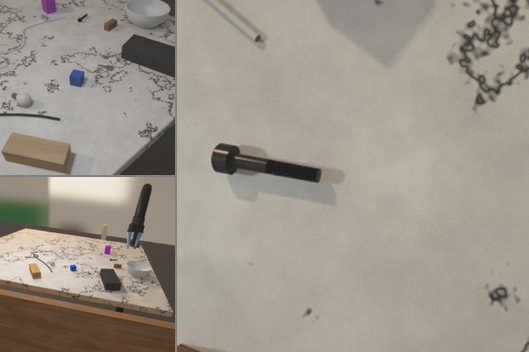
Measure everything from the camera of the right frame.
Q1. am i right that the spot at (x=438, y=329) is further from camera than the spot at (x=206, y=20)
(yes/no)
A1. No

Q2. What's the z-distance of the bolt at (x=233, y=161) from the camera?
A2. Around 0.213 metres

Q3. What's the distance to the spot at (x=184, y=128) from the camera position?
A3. Around 0.231 metres

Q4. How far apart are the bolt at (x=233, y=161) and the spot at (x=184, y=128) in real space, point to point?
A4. Around 0.038 metres

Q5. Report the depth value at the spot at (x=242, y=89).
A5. Around 0.227 metres

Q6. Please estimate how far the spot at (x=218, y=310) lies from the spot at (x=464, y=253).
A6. Around 0.132 metres

